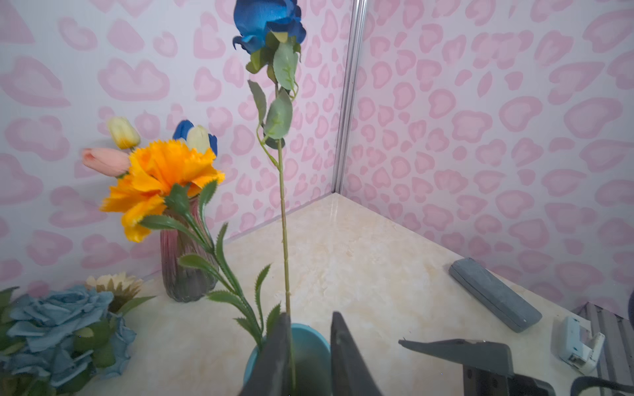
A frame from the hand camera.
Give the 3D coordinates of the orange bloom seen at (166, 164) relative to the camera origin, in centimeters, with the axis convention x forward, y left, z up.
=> (14.3, 9.2, 2.0)
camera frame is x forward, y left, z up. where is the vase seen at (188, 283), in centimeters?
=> (43.6, 23.6, -15.9)
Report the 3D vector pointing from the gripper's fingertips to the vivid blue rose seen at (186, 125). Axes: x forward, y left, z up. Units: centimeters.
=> (27.8, 20.5, 16.4)
